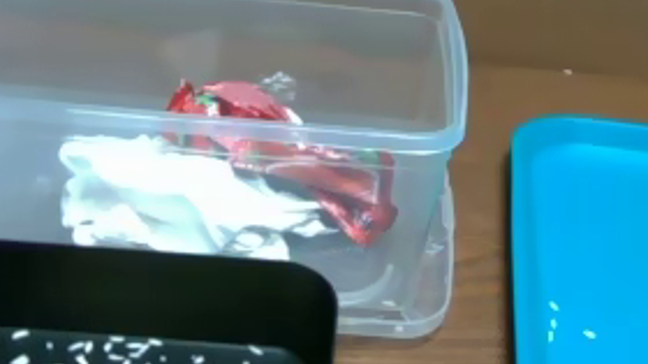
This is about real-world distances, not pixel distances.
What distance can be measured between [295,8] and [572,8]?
0.251 m

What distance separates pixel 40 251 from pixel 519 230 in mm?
229

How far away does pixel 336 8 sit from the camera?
43.3 centimetres

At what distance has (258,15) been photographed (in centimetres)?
43.8

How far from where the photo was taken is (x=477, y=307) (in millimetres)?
357

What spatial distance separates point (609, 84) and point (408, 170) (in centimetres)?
35.4

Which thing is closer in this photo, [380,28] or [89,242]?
[89,242]

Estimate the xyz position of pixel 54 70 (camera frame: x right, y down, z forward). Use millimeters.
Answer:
(-162, -67, 462)

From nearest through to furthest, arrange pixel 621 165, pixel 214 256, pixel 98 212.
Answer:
pixel 214 256 → pixel 98 212 → pixel 621 165

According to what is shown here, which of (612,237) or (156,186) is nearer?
(156,186)

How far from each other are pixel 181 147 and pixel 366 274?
0.104 metres

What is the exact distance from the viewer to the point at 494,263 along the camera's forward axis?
38.4 centimetres

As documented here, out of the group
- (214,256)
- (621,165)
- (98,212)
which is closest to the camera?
(214,256)

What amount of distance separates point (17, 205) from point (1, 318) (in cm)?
5.0

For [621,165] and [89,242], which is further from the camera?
[621,165]

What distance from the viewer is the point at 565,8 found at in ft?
1.867

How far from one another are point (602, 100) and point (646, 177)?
0.111 metres

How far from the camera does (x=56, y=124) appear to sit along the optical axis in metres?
0.294

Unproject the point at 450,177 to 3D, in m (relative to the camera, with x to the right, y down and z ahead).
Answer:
(0.077, -0.003, 0.451)

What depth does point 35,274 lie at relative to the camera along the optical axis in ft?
1.040

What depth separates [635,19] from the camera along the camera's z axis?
1.860ft

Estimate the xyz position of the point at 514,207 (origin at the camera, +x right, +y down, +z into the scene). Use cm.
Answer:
(10.4, 1.4, 40.2)

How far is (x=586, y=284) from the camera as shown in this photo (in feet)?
1.206
